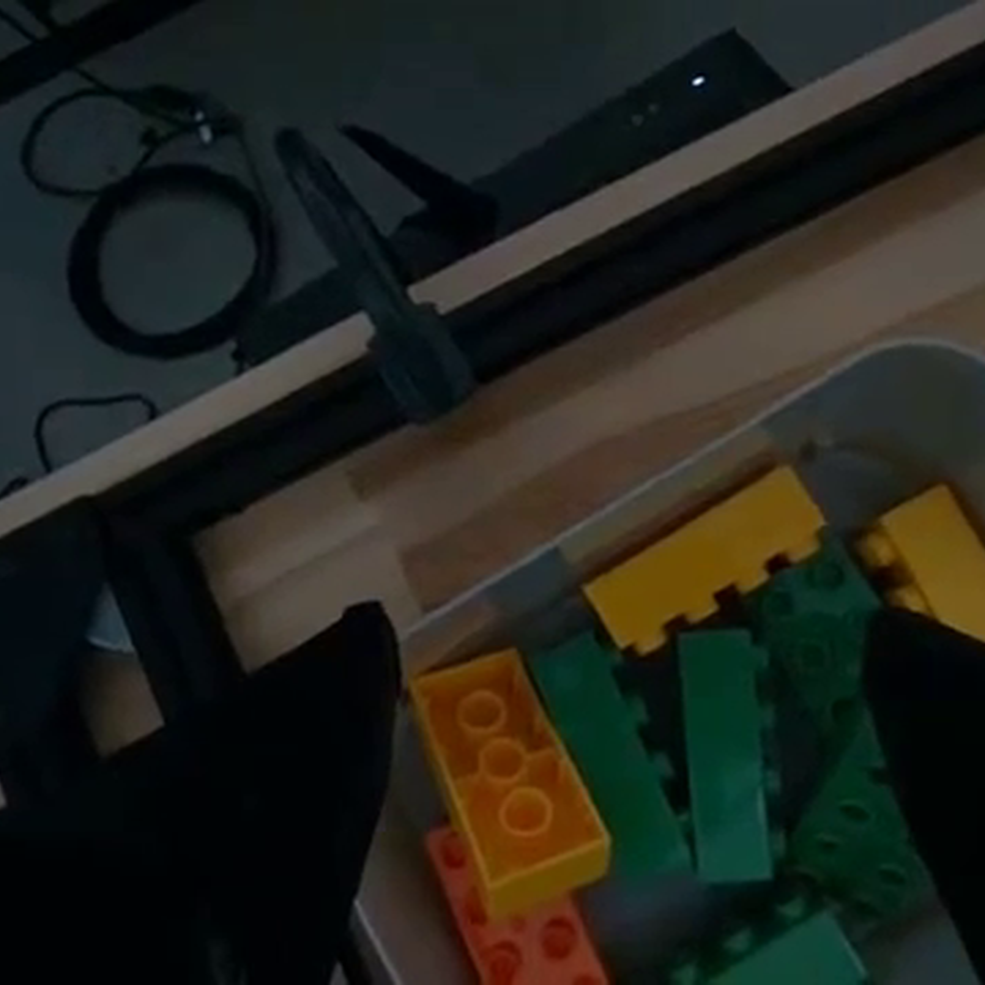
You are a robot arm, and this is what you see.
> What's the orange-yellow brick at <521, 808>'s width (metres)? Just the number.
0.033
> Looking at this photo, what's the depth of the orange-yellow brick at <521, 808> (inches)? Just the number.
8.7
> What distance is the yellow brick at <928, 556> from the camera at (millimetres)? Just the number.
224
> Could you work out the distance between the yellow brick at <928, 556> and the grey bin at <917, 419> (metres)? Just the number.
0.035
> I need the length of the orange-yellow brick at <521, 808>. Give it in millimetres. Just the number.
63
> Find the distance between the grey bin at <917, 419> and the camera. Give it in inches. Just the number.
8.7
